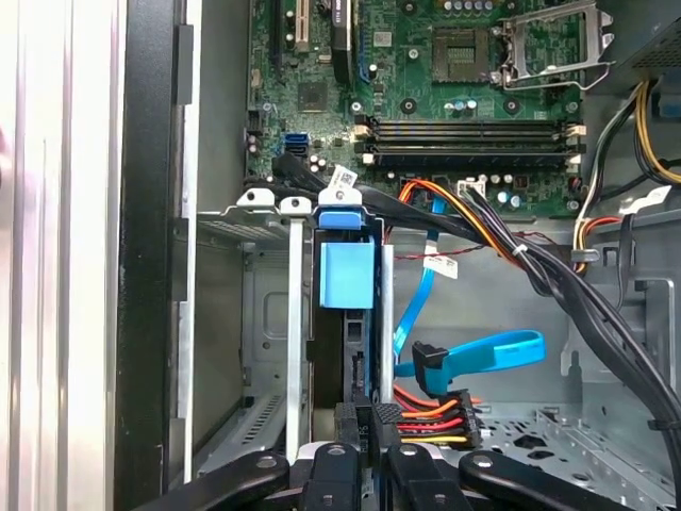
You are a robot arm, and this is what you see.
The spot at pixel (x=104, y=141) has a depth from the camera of 34 cm.
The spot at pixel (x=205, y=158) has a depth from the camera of 23 cm.
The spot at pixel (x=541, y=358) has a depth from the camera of 14 cm.
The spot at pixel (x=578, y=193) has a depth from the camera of 30 cm.
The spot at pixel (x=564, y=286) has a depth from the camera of 23 cm.
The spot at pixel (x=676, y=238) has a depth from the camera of 21 cm.
